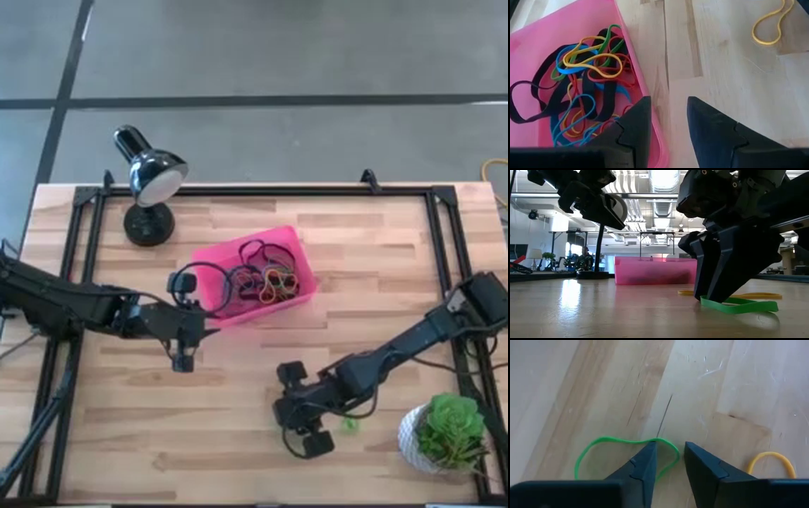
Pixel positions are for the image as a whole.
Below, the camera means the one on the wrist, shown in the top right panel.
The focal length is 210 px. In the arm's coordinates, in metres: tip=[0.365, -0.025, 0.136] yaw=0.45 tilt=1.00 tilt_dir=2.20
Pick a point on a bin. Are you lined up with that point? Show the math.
Bin: pixel (523, 49)
Where the gripper would land, going straight down: (695, 159)
Offset right in the image ≈ -0.249 m
Offset up in the image ≈ 0.170 m
Image right, in the arm's axes = (cos(yaw), sin(yaw)) = (cos(0.45), sin(0.45)) = (0.900, 0.435)
Image up, in the arm's axes = (-sin(yaw), cos(yaw)) = (-0.435, 0.900)
Move = offset right × image right + offset up × image up = -0.249 × (0.900, 0.435) + 0.170 × (-0.435, 0.900) = (-0.298, 0.045) m
Target = tip + move = (0.365, -0.025) + (-0.298, 0.045) = (0.067, 0.020) m
Distance to move = √((-0.298)² + 0.045²) = 0.301 m
Lined up (within 0.02 m)? 0.301 ≥ 0.02, so no
